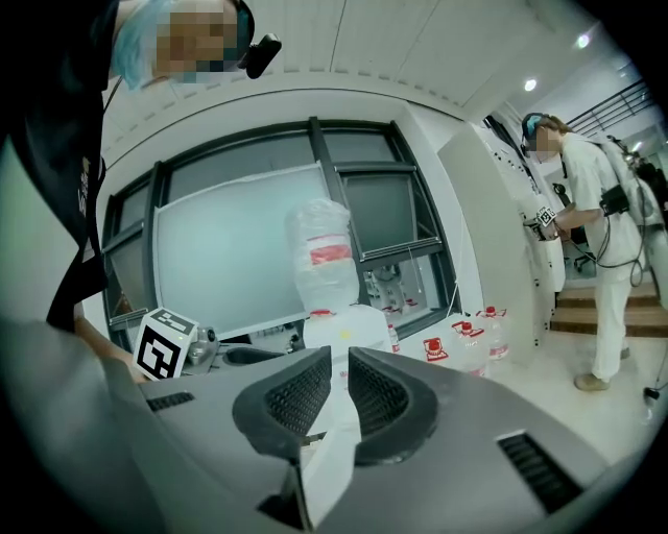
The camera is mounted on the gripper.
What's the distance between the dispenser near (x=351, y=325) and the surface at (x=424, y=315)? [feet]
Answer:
Approximately 4.4 ft
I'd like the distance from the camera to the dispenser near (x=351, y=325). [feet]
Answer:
Approximately 1.8 ft
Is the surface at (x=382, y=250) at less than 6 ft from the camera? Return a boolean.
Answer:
True
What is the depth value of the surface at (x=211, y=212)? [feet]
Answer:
Approximately 3.8 ft
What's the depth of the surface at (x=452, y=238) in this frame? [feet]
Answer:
Approximately 4.3 ft
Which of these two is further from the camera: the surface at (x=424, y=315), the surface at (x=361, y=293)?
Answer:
The surface at (x=424, y=315)
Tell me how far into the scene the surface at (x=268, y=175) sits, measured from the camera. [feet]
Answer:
Approximately 4.1 ft
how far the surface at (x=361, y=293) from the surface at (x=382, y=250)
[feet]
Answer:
Approximately 1.3 ft
